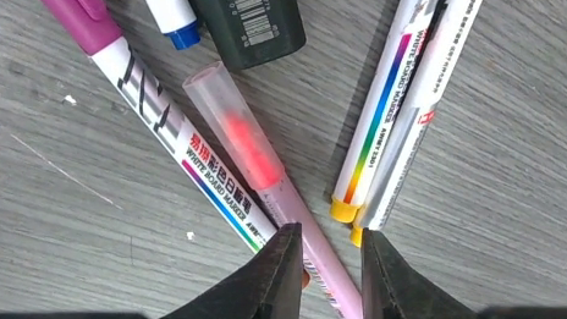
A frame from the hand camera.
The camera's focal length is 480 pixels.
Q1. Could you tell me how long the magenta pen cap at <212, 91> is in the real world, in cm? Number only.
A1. 3.9

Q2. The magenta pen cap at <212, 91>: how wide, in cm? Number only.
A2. 1.2

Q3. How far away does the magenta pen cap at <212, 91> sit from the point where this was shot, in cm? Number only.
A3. 13.0

